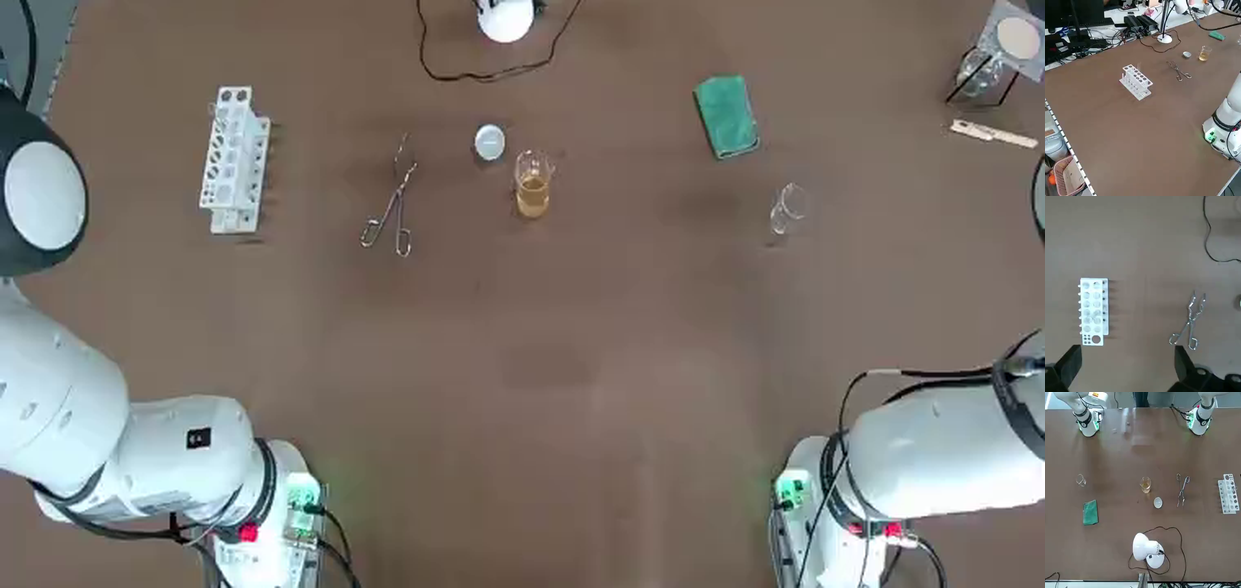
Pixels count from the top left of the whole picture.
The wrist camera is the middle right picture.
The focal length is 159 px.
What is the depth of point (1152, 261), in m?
0.582
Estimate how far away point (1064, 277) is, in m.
0.597
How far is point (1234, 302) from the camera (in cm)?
60.1
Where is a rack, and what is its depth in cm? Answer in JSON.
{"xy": [1093, 312], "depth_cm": 51.7}
